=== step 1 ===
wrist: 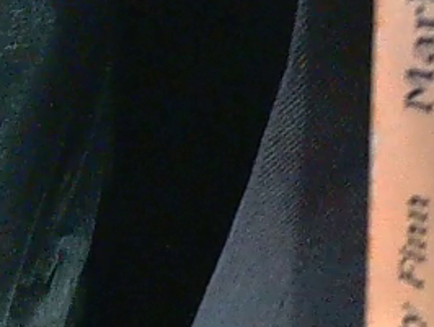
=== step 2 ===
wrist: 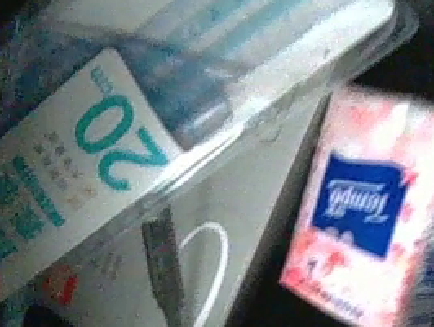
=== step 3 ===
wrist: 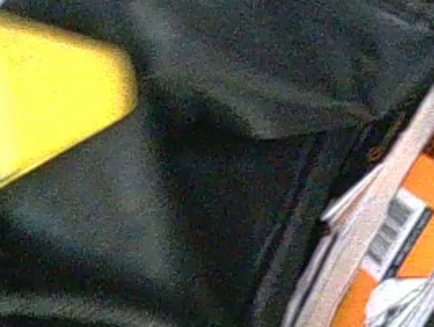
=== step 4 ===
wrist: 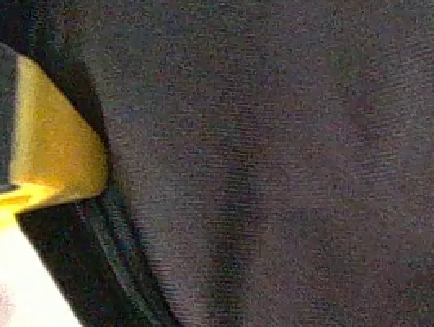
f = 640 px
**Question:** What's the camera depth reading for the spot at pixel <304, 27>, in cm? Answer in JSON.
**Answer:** {"value_cm": 15.8}

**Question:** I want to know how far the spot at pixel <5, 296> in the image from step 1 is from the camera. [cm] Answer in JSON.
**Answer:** {"value_cm": 14.6}

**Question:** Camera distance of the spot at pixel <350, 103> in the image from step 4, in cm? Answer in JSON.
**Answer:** {"value_cm": 14.8}

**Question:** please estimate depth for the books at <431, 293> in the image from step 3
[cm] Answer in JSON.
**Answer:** {"value_cm": 22.1}

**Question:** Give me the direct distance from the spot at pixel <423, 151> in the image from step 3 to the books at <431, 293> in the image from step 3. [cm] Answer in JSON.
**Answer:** {"value_cm": 5.7}

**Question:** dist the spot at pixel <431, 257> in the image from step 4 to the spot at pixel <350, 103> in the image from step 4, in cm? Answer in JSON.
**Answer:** {"value_cm": 4.1}

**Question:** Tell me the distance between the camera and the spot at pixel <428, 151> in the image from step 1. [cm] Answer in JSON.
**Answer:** {"value_cm": 6.5}

